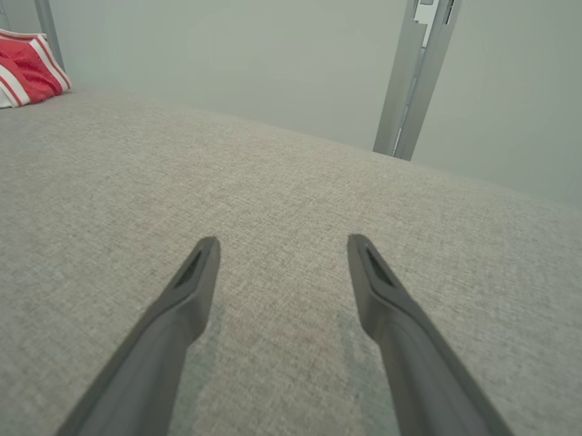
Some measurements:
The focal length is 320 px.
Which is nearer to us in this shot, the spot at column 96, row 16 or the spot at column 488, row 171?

the spot at column 488, row 171

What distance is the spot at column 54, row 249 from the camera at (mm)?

133 millimeters

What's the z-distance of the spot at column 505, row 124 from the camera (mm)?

509 millimeters

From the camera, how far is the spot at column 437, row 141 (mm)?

566 millimeters

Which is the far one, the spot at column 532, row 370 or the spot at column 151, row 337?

the spot at column 532, row 370

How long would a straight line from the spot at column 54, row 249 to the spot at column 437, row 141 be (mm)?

579 millimeters

